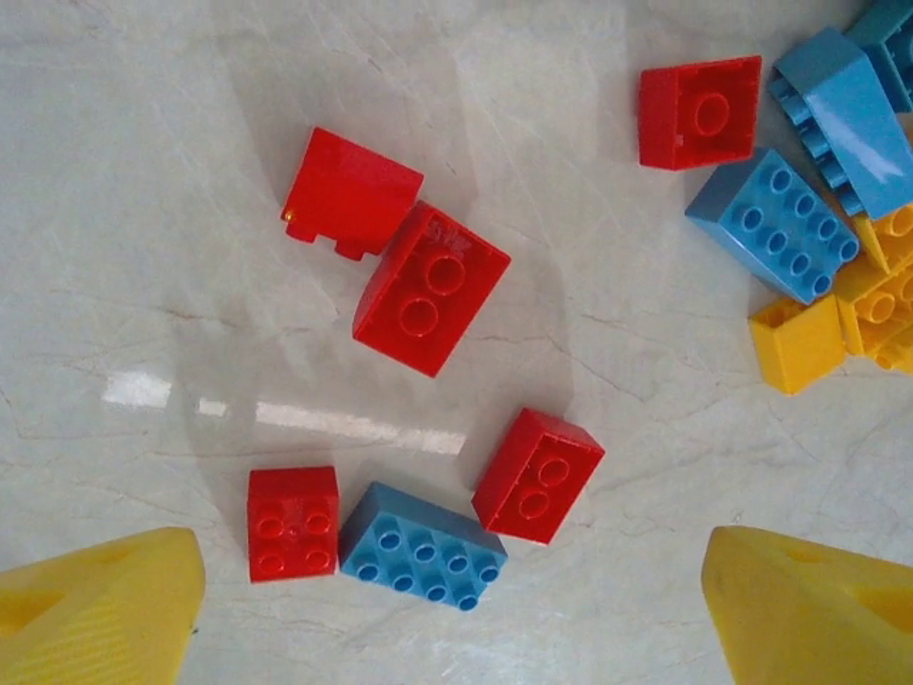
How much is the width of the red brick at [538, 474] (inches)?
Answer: 1.4in
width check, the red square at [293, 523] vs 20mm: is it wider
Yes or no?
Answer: yes
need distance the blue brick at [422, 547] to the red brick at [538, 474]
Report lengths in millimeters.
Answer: 52mm
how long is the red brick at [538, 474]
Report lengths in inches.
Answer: 2.0in
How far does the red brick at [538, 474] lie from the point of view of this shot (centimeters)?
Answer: 21.7cm
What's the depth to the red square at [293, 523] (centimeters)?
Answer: 19.8cm
